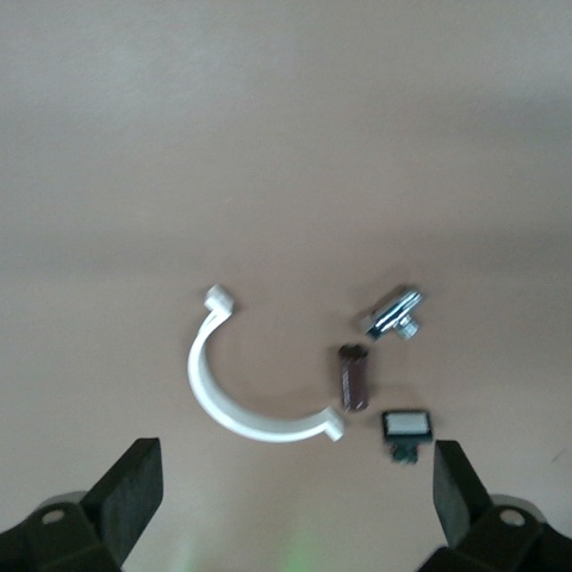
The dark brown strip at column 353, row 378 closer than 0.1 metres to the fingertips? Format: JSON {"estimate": false}
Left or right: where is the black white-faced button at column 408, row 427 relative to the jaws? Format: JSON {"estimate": "right"}
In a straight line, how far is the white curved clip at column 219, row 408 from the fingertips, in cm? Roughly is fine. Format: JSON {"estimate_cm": 32}
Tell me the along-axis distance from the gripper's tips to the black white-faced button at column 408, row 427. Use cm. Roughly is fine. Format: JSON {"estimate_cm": 29}
